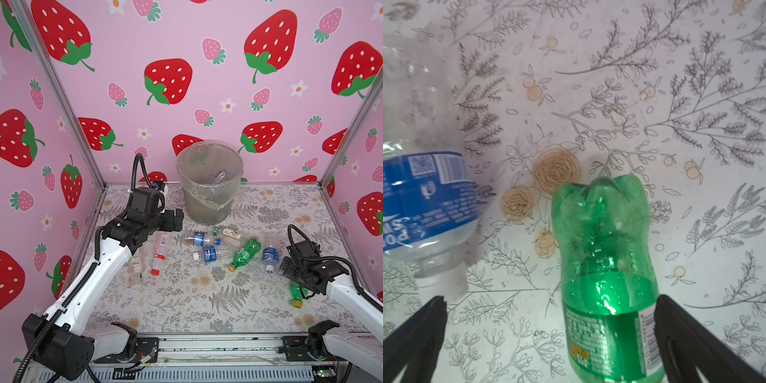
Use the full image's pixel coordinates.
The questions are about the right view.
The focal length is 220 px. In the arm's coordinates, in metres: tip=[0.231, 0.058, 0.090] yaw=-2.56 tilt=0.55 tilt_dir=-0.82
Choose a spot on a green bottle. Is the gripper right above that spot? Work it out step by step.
Green bottle: pixel (606, 265)
Going straight down, the gripper lands at: (558, 260)
Error right in the image ≈ 0.030 m
Error up in the image ≈ 0.011 m (measured parallel to the ground, though from here the point appears below the landing spot)
Image right, in the arm's axes = (cos(yaw), sin(yaw)) = (cos(-2.56), sin(-2.56)) = (-0.836, -0.549)
Image up, in the arm's axes = (-sin(yaw), cos(yaw)) = (0.549, -0.836)
Move = error right × image right + error up × image up = 0.030 × (-0.836, -0.549) + 0.011 × (0.549, -0.836) = (-0.019, -0.026) m
Target = tip + move = (0.231, 0.058) + (-0.019, -0.026) = (0.212, 0.032) m
Distance to move = √((-0.019)² + (-0.026)²) = 0.032 m
Lined up (within 0.02 m)? 0.032 ≥ 0.02, so no
